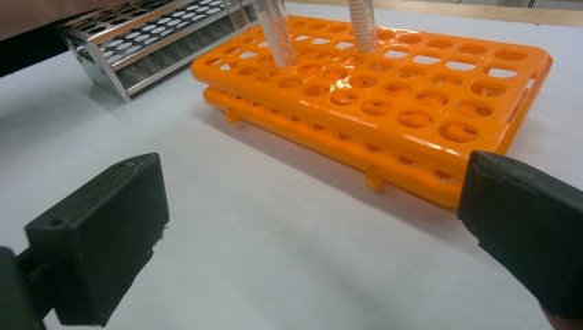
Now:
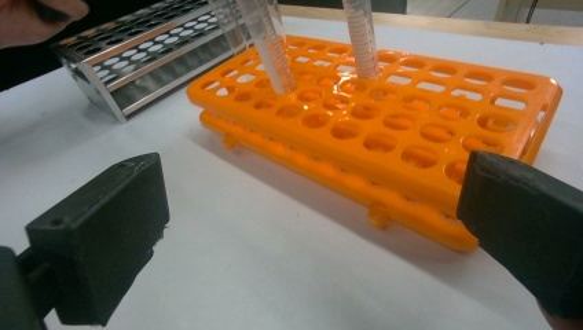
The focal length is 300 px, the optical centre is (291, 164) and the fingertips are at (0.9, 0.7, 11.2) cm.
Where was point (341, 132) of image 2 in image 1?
[342, 100]
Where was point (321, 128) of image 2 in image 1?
[322, 97]
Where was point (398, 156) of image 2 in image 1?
[395, 118]
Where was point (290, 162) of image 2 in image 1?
[291, 133]
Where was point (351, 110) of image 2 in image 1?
[350, 81]
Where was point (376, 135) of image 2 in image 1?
[374, 101]
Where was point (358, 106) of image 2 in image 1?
[357, 77]
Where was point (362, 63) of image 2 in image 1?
[361, 37]
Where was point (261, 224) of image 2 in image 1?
[263, 191]
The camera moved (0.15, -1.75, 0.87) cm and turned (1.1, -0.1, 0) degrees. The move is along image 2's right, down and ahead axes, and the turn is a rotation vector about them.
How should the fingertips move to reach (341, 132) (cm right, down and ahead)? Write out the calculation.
In image 1: (342, 100)
Lens distortion: small
Without the rotation = (342, 100) rotated by (-1.1, 0.1, 0) degrees = (342, 106)
Shift in y = 106 - 132 = -26 px
Pixels from centre = 106 - 164 = -58 px
Depth = (focal length * move down - pixels from centre * move ahead) / shift = (300 * (-1.75) - (-58) * 0.87) / (-26) = (-525 - (-50.46)) / (-26) = -474.54 / (-26) = 18.3 cm
Right of the camera = (x - centre x) * depth / focal length = (341 - 291) * 18.3 / 300 = 3.0 cm
Down from the camera = (y - centre y) * depth / focal length = (132 - 164) * 18.3 / 300 = -2.0 cm
Offset = (right, down, depth) - fingertips = (3.0, -2.0, 18.3) - (0.9, 0.7, 11.2) = (2.1, -2.7, 7.1) cm
Between the fingers? no
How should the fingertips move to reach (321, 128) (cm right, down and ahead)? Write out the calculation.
In image 1: (322, 97)
Lens distortion: small
Without the rotation = (322, 97) rotated by (-1.1, 0.1, 0) degrees = (322, 103)
Shift in y = 103 - 128 = -25 px
Pixels from centre = 103 - 164 = -61 px
Depth = (focal length * move down - pixels from centre * move ahead) / shift = (300 * (-1.75) - (-61) * 0.87) / (-25) = (-525 - (-53.07)) / (-25) = -471.93 / (-25) = 18.9 cm
Right of the camera = (x - centre x) * depth / focal length = (321 - 291) * 18.9 / 300 = 1.9 cm
Down from the camera = (y - centre y) * depth / focal length = (128 - 164) * 18.9 / 300 = -2.3 cm
Offset = (right, down, depth) - fingertips = (1.9, -2.3, 18.9) - (0.9, 0.7, 11.2) = (1.0, -3.0, 7.7) cm
Between the fingers? no
